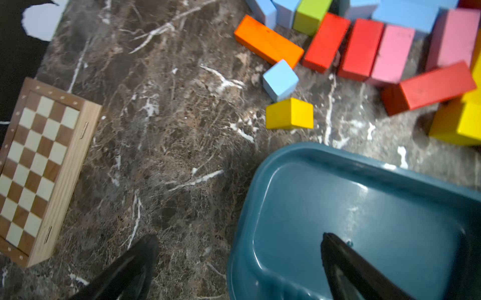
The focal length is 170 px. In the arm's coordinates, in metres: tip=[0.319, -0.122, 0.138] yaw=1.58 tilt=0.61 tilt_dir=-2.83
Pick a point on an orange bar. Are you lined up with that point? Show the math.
Orange bar: pixel (263, 41)
Spot straight below the gripper: (256, 199)
Error right in the picture ≈ 0.014 m
Error up in the picture ≈ 0.187 m
Picture right, in the arm's axes = (cos(yaw), sin(yaw)) = (cos(1.58), sin(1.58)) = (-0.009, 1.000)
Picture up, in the arm's axes = (-sin(yaw), cos(yaw)) = (-1.000, -0.009)
Move = error right × picture right + error up × picture up = 0.014 × (-0.009, 1.000) + 0.187 × (-1.000, -0.009) = (-0.187, 0.012) m
New position = tip + move = (0.319, -0.122) + (-0.187, 0.012) = (0.132, -0.110) m
Distance to move = √((-0.187)² + 0.012²) = 0.187 m
Lined up (within 0.02 m)? 0.187 ≥ 0.02, so no
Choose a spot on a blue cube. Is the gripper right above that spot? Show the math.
Blue cube: pixel (279, 78)
Spot straight below the gripper: (256, 199)
Error right in the picture ≈ 0.031 m
Error up in the picture ≈ 0.131 m
Picture right, in the arm's axes = (cos(yaw), sin(yaw)) = (cos(1.58), sin(1.58)) = (-0.009, 1.000)
Picture up, in the arm's axes = (-sin(yaw), cos(yaw)) = (-1.000, -0.009)
Move = error right × picture right + error up × picture up = 0.031 × (-0.009, 1.000) + 0.131 × (-1.000, -0.009) = (-0.131, 0.030) m
New position = tip + move = (0.319, -0.122) + (-0.131, 0.030) = (0.188, -0.092) m
Distance to move = √((-0.131)² + 0.030²) = 0.134 m
Lined up (within 0.02 m)? 0.134 ≥ 0.02, so no
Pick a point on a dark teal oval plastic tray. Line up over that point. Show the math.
Dark teal oval plastic tray: pixel (408, 219)
Spot straight below the gripper: (256, 199)
Error right in the picture ≈ 0.166 m
Error up in the picture ≈ -0.017 m
Picture right, in the arm's axes = (cos(yaw), sin(yaw)) = (cos(1.58), sin(1.58)) = (-0.009, 1.000)
Picture up, in the arm's axes = (-sin(yaw), cos(yaw)) = (-1.000, -0.009)
Move = error right × picture right + error up × picture up = 0.166 × (-0.009, 1.000) + (-0.017) × (-1.000, -0.009) = (0.016, 0.166) m
New position = tip + move = (0.319, -0.122) + (0.016, 0.166) = (0.335, 0.044) m
Distance to move = √(0.016² + 0.166²) = 0.167 m
Lined up already (within 0.02 m)? 0.167 ≥ 0.02, so no
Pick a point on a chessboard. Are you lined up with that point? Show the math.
Chessboard: pixel (50, 131)
Spot straight below the gripper: (256, 199)
Error right in the picture ≈ -0.295 m
Error up in the picture ≈ 0.086 m
Picture right, in the arm's axes = (cos(yaw), sin(yaw)) = (cos(1.58), sin(1.58)) = (-0.009, 1.000)
Picture up, in the arm's axes = (-sin(yaw), cos(yaw)) = (-1.000, -0.009)
Move = error right × picture right + error up × picture up = -0.295 × (-0.009, 1.000) + 0.086 × (-1.000, -0.009) = (-0.083, -0.296) m
New position = tip + move = (0.319, -0.122) + (-0.083, -0.296) = (0.236, -0.418) m
Distance to move = √((-0.083)² + (-0.296)²) = 0.307 m
Lined up (within 0.02 m)? 0.307 ≥ 0.02, so no
